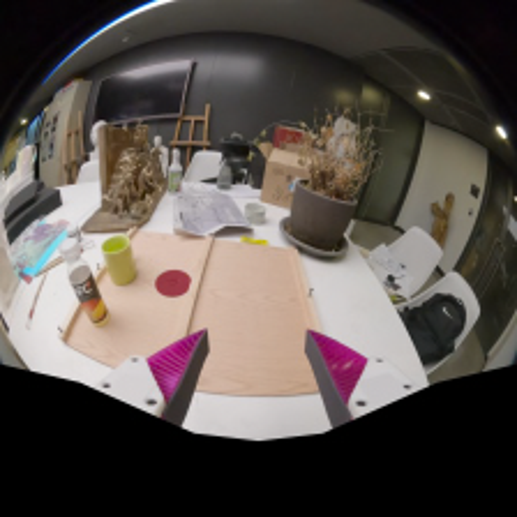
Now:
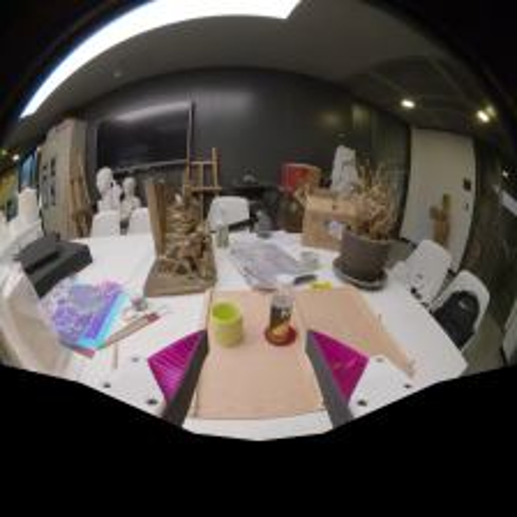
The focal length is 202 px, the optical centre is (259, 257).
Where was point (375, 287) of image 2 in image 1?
[328, 257]
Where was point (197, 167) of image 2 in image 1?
[188, 122]
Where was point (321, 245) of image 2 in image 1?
[282, 203]
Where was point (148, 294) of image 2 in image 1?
[84, 230]
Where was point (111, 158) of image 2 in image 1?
[109, 112]
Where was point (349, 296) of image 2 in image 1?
[286, 260]
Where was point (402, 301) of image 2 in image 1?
[359, 280]
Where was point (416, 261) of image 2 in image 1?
[401, 248]
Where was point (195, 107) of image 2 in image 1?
[195, 66]
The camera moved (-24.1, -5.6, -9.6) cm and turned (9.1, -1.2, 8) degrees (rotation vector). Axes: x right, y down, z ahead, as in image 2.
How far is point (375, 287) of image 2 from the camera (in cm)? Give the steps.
In image 1: (328, 257)
Lens distortion: too large to triangulate
Estimated depth ~ 76.0 cm
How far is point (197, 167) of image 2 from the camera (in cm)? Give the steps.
In image 1: (188, 122)
Lens distortion: too large to triangulate
Estimated depth ~ 229.2 cm
